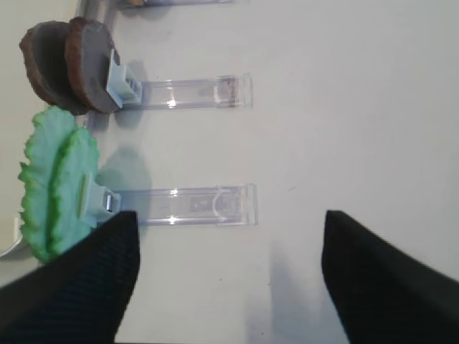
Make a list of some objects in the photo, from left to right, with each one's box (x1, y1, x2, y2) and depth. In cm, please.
- brown toy patty: [19, 22, 88, 115]; 29.9 cm
- brown toy patty: [65, 17, 118, 113]; 30.5 cm
- white plastic clip: [79, 173, 121, 228]; 29.4 cm
- white plastic clip: [105, 49, 142, 108]; 34.4 cm
- clear plastic rail: [114, 184, 257, 226]; 32.4 cm
- clear plastic rail: [120, 74, 252, 111]; 37.3 cm

